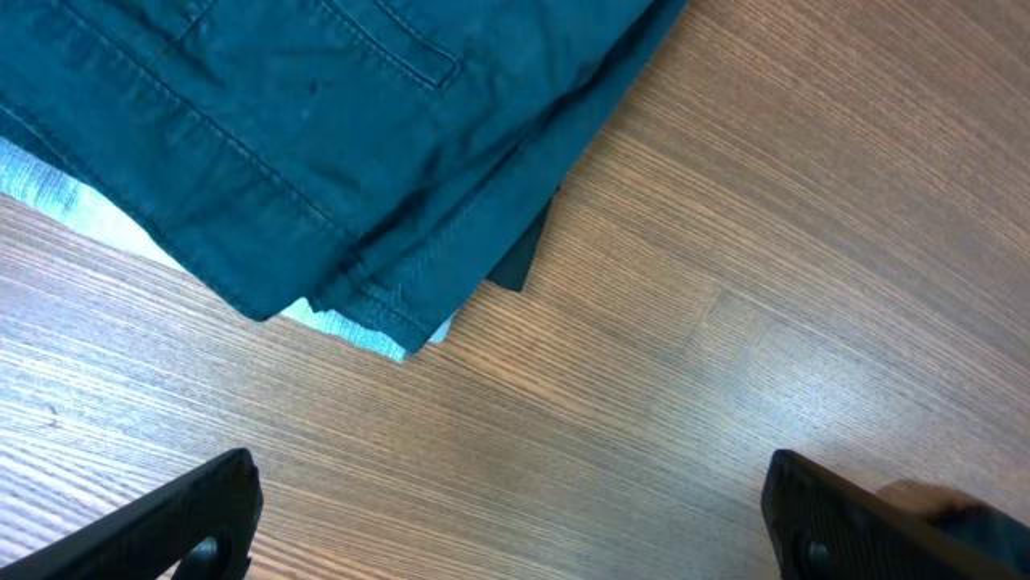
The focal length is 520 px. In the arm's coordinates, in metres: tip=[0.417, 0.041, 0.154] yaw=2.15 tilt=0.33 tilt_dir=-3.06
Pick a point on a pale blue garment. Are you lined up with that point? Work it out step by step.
Pale blue garment: at (34, 182)
Going straight down, the gripper lands at: (459, 305)
Offset right in the image ≈ -0.164 m
Offset up in the image ≈ 0.057 m
Image right, in the arm's axes = (cos(yaw), sin(yaw)) = (cos(2.15), sin(2.15)) = (-0.547, 0.837)
Image up, in the arm's axes = (-sin(yaw), cos(yaw)) = (-0.837, -0.547)
Move = offset right · image right + offset up · image up = -0.164 · (-0.547, 0.837) + 0.057 · (-0.837, -0.547) = (0.042, -0.168) m
New position = tip + move = (0.417, 0.041) + (0.042, -0.168) = (0.459, -0.127) m
Length of the move = √(0.042² + (-0.168)²) = 0.173 m
Lined up (within 0.02 m)? 0.173 ≥ 0.02, so no
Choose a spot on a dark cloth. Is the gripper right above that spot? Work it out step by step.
Dark cloth: at (324, 137)
Going straight down, the gripper lands at: (459, 305)
Offset right in the image ≈ -0.046 m
Offset up in the image ≈ 0.069 m
Image right, in the arm's axes = (cos(yaw), sin(yaw)) = (cos(2.15), sin(2.15)) = (-0.547, 0.837)
Image up, in the arm's axes = (-sin(yaw), cos(yaw)) = (-0.837, -0.547)
Move = offset right · image right + offset up · image up = -0.046 · (-0.547, 0.837) + 0.069 · (-0.837, -0.547) = (-0.033, -0.076) m
New position = tip + move = (0.417, 0.041) + (-0.033, -0.076) = (0.384, -0.035) m
Length of the move = √((-0.033)² + (-0.076)²) = 0.083 m
Lined up (within 0.02 m)? 0.083 ≥ 0.02, so no
